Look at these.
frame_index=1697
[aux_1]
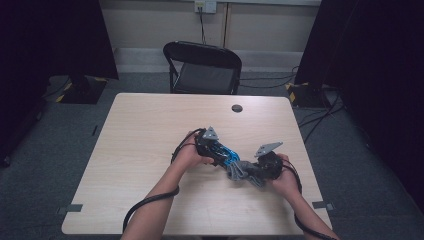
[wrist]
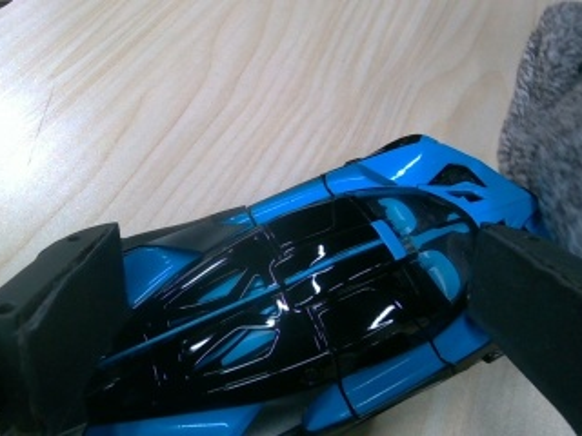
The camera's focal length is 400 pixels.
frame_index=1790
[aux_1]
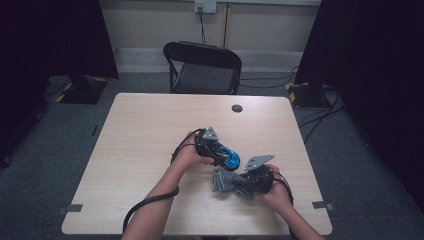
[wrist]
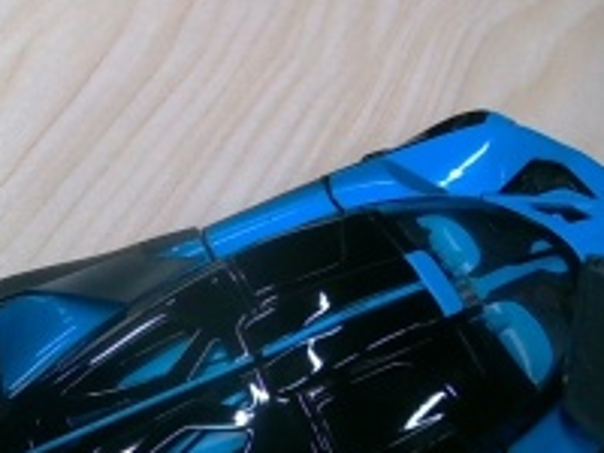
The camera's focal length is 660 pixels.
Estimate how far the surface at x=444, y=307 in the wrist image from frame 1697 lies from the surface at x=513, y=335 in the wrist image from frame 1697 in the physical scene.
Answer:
Best guess: 1.7 cm.
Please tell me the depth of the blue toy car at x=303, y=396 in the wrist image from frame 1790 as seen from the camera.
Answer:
I'd say 9.3 cm.
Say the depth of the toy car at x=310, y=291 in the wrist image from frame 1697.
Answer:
That's 9.5 cm.
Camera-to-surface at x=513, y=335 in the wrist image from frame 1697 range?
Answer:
8.1 cm.
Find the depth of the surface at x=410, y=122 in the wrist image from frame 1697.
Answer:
Roughly 17.2 cm.
